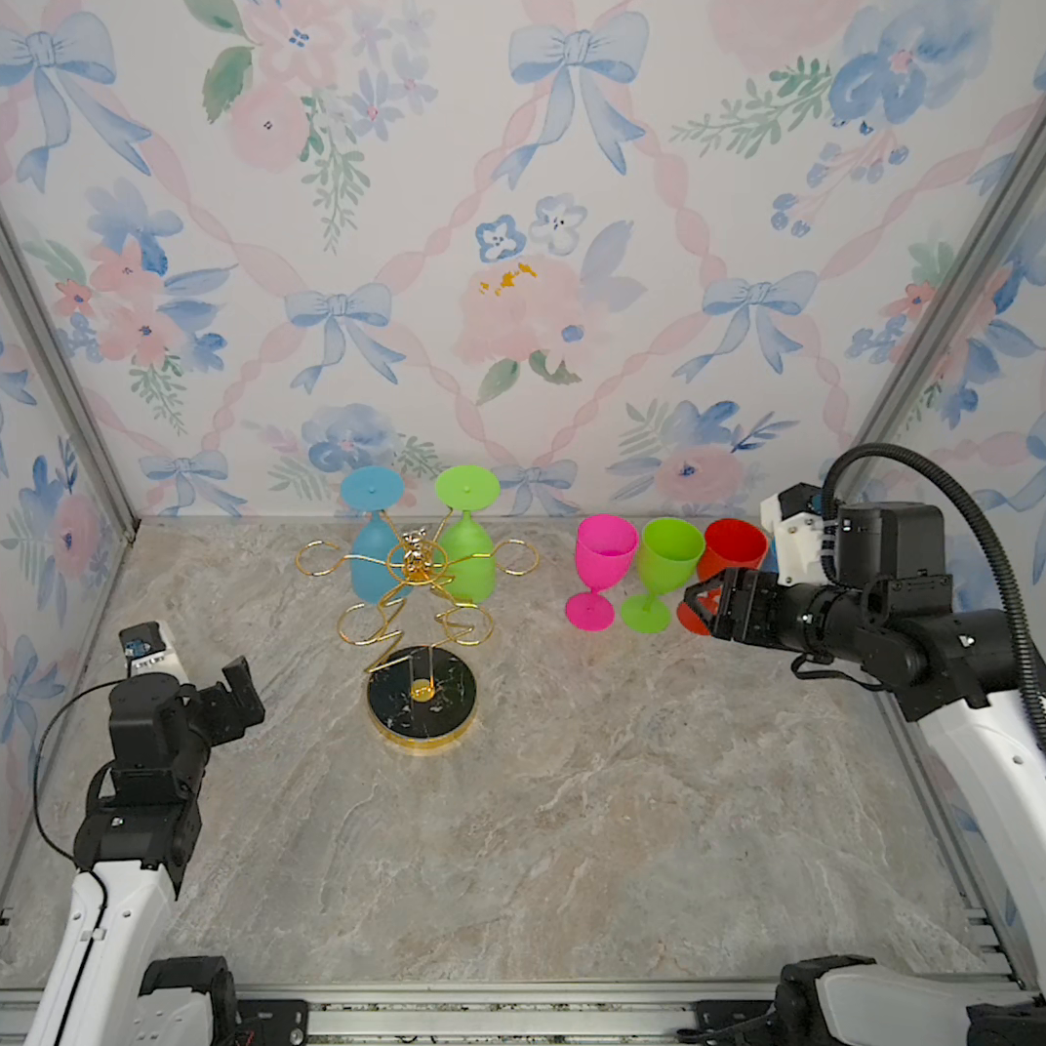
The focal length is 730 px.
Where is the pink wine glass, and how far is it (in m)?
(605, 549), 1.011 m
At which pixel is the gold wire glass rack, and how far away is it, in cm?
(422, 697), 100.0 cm
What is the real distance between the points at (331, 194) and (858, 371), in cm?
77.0
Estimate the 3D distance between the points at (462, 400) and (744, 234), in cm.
42.0
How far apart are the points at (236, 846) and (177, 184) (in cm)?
79.3
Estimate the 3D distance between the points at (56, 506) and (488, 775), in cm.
72.8
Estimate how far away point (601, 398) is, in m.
1.09
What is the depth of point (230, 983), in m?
0.70
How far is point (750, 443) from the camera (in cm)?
115.1
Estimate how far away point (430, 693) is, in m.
1.00
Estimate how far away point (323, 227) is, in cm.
89.9
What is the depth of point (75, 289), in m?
0.95
